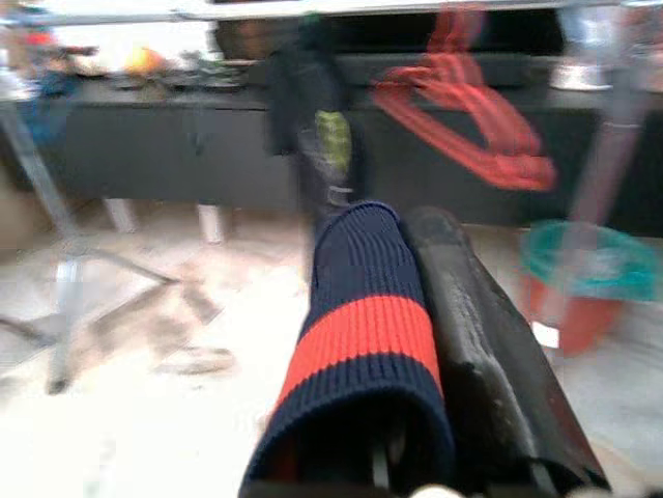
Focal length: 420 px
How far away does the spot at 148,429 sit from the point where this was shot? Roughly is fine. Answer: approx. 97 cm
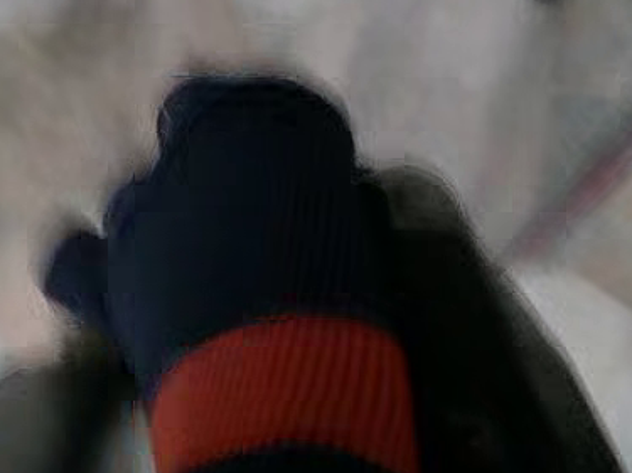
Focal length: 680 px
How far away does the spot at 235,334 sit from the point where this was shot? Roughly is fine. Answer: approx. 7 cm
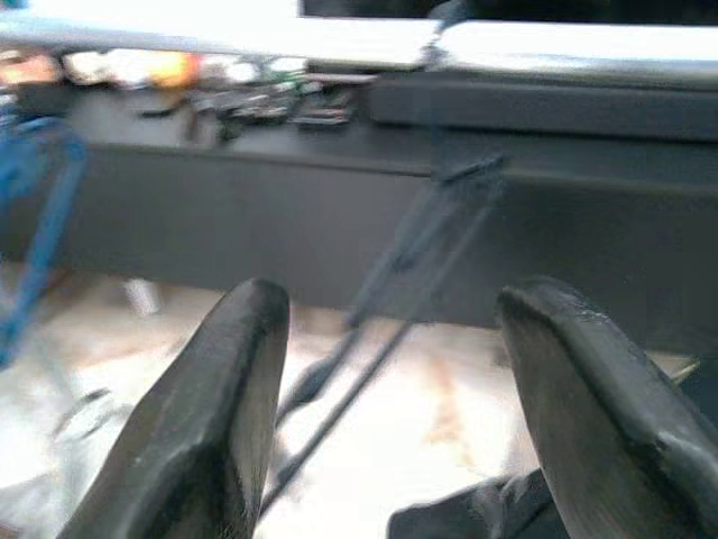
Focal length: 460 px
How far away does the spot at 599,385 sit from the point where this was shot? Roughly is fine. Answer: approx. 6 cm
